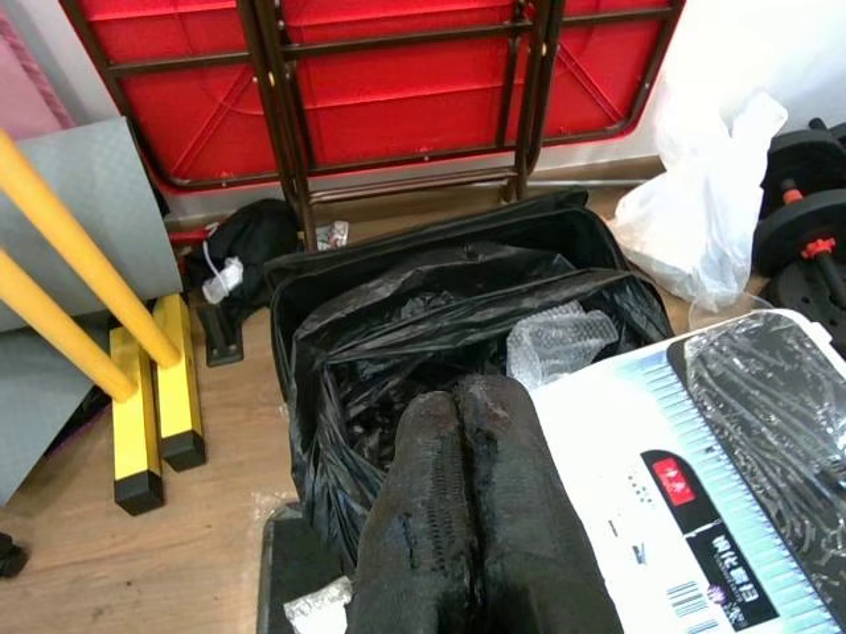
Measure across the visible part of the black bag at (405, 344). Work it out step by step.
Physical size ≈ 50.1 cm
Edge pixels: (289, 429), (590, 211)
Size in the image = √((590 - 289)² + (429 - 211)²) = 372 px
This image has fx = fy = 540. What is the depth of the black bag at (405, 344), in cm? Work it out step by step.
Depth = focal length · physical size / size in the image = 540 · 50.1 / 372 = 72.7 cm
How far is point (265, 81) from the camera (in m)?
0.73
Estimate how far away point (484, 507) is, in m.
0.07
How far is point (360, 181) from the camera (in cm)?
98.8
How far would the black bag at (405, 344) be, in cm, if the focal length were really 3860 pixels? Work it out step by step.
Depth = focal length · physical size / size in the image = 3860 · 50.1 / 372 = 519.9 cm
